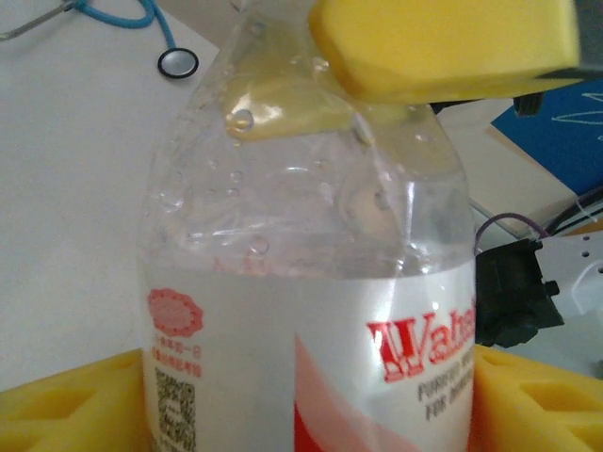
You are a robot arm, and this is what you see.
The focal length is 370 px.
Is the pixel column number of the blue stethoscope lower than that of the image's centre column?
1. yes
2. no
1.
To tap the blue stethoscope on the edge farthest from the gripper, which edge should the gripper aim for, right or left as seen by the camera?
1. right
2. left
2.
